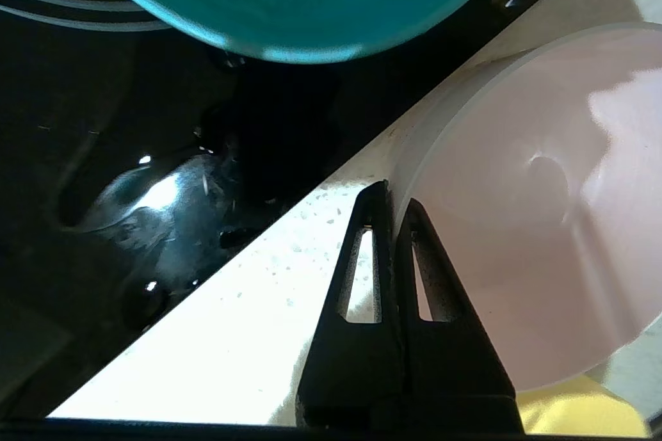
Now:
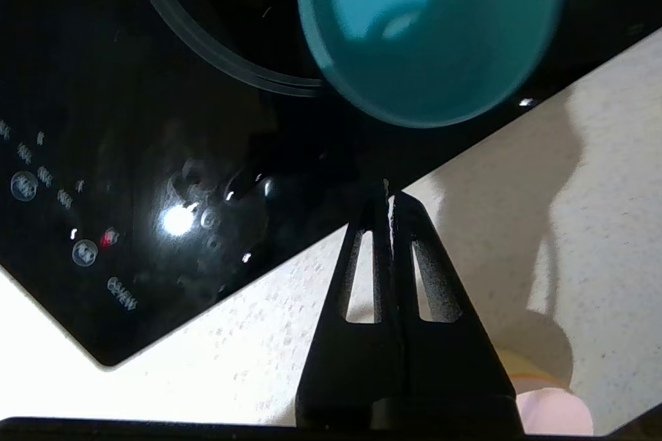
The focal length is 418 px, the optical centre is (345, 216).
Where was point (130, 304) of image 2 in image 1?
out of view
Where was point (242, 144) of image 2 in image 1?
[53, 131]
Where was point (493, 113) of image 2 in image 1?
[475, 15]
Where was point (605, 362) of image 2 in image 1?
[651, 340]
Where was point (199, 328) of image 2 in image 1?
[83, 402]
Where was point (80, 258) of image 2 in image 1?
out of view
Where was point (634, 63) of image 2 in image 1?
out of view
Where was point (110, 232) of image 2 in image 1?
out of view
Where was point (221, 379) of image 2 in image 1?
out of view
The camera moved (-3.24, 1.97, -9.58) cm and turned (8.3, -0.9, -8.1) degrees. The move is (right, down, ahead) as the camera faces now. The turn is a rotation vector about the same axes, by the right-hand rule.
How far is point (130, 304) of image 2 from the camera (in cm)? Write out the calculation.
Match in image 1: out of view, so can't triangulate
Depth ≈ 25.5 cm
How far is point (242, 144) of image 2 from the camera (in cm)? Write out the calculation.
Match in image 1: (53, 131)
Lens distortion: small
With the camera's turn undone = (53, 131) rotated by (-8.3, 0.9, 8.1) degrees = (80, 155)
Shift in x = 80 - 242 = -162 px
Pixels from centre = 80 - 345 = -265 px
Depth = (focal length · move right - pixels from centre · move ahead) / shift = (418 · (-3.24) - (-265) · (-9.58)) / (-162) = (-1354.32 - 2538.7) / (-162) = -3893.02 / (-162) = 24.0 cm
